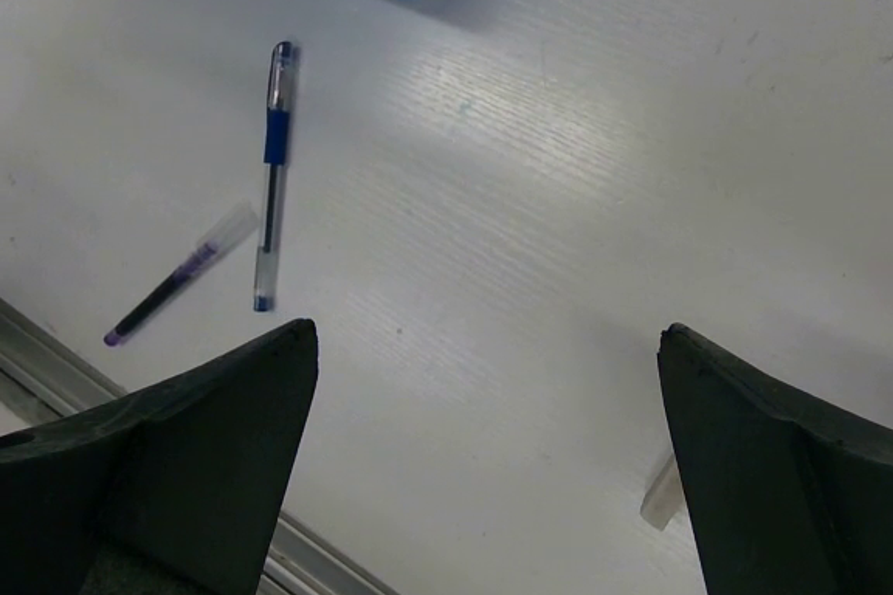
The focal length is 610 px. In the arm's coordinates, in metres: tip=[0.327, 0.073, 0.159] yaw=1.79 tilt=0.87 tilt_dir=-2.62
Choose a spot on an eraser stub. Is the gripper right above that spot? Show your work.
Eraser stub: pixel (662, 495)
Going straight down, the gripper lands at: (599, 283)
Error right in the picture ≈ 0.031 m
Error up in the picture ≈ -0.095 m
Picture right, in the arm's axes = (cos(yaw), sin(yaw)) = (cos(1.79), sin(1.79)) = (-0.217, 0.976)
Picture up, in the arm's axes = (-sin(yaw), cos(yaw)) = (-0.976, -0.217)
Move = error right · picture right + error up · picture up = 0.031 · (-0.217, 0.976) + (-0.095) · (-0.976, -0.217) = (0.086, 0.051) m
Target = tip + move = (0.327, 0.073) + (0.086, 0.051) = (0.413, 0.124) m
Length of the move = √(0.086² + 0.051²) = 0.100 m
Lined up (within 0.02 m)? 0.100 ≥ 0.02, so no
